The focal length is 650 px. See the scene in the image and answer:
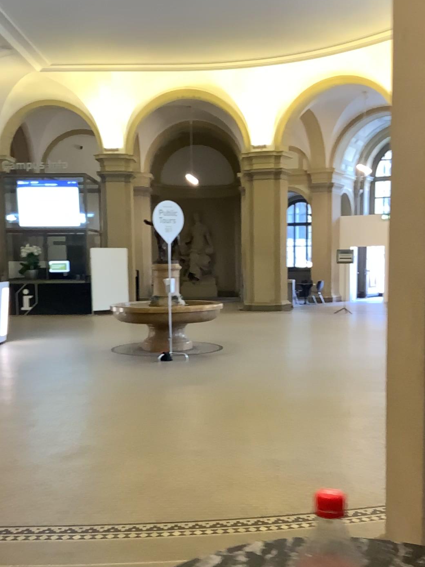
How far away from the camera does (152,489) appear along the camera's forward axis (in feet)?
14.0

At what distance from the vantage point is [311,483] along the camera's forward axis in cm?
437

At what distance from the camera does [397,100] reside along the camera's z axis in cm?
262

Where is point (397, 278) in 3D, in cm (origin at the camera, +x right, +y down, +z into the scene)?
(74, -2, 262)

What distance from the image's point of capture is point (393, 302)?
264 cm

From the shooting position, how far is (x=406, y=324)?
8.43 feet

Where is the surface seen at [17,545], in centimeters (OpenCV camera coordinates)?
(-107, 143, 353)

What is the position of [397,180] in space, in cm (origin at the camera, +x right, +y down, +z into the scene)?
(73, -40, 258)

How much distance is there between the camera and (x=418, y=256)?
8.04ft

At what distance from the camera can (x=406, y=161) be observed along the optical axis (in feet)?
8.18

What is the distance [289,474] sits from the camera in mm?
4500

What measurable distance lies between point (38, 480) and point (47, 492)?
24 centimetres

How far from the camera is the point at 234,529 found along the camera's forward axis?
12.3 feet
